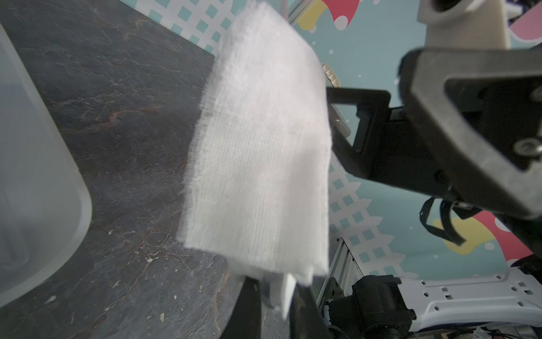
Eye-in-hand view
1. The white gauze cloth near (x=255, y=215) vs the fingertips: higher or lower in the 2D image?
higher
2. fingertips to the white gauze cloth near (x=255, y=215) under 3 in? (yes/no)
yes
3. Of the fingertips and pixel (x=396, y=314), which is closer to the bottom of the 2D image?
pixel (x=396, y=314)
